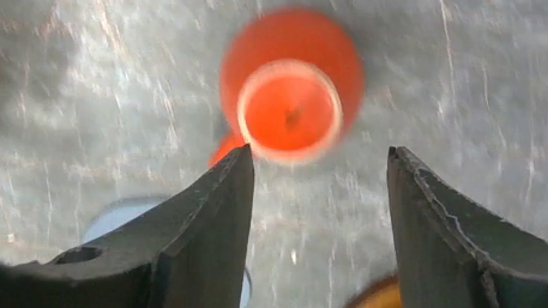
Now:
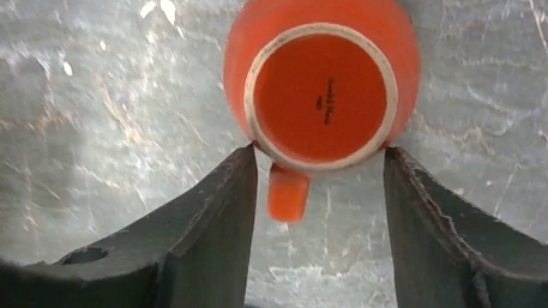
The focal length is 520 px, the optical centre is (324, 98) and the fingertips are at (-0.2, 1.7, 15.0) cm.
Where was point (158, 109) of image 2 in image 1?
[144, 34]
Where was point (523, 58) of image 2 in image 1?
[429, 40]
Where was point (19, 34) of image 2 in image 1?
out of view
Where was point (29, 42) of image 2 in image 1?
out of view
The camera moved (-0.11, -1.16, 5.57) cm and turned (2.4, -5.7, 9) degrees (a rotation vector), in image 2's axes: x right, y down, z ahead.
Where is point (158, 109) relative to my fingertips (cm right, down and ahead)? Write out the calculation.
In image 1: (144, 34)
Lens distortion: small
Corrected for the turn = (144, 34) rotated by (-2.4, 5.7, -9) degrees = (195, 81)
Disparity in x = 195 - 158 = 37 px
Pixels from centre = 195 - 324 = -129 px
Depth = (focal length * move right - pixels from centre * move ahead) / disparity = (520 * (-0.11) - (-129) * 5.57) / 37 = (-57.2 - (-718.53)) / 37 = 661.33 / 37 = 17.9 cm
Right of the camera = (x - centre x) * depth / focal length = (158 - 324) * 17.9 / 520 = -5.7 cm
Down from the camera = (y - centre y) * depth / focal length = (109 - 98) * 17.9 / 520 = 0.4 cm
Offset = (right, down, depth) - fingertips = (-5.7, 0.4, 17.9) - (-0.2, 1.7, 15.0) = (-5.5, -1.3, 2.9) cm
Between the fingers? no
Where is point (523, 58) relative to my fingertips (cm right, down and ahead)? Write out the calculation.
In image 1: (429, 40)
Lens distortion: small
Corrected for the turn = (429, 40) rotated by (-2.4, 5.7, -9) degrees = (474, 41)
Disparity in x = 474 - 523 = -49 px
Pixels from centre = 474 - 324 = 150 px
Depth = (focal length * move right - pixels from centre * move ahead) / disparity = (520 * (-0.11) - 150 * 5.57) / (-49) = (-57.2 - 835.5) / (-49) = -892.7 / (-49) = 18.2 cm
Right of the camera = (x - centre x) * depth / focal length = (523 - 324) * 18.2 / 520 = 7.0 cm
Down from the camera = (y - centre y) * depth / focal length = (58 - 98) * 18.2 / 520 = -1.4 cm
Offset = (right, down, depth) - fingertips = (7.0, -1.4, 18.2) - (-0.2, 1.7, 15.0) = (7.2, -3.1, 3.2) cm
Between the fingers? no
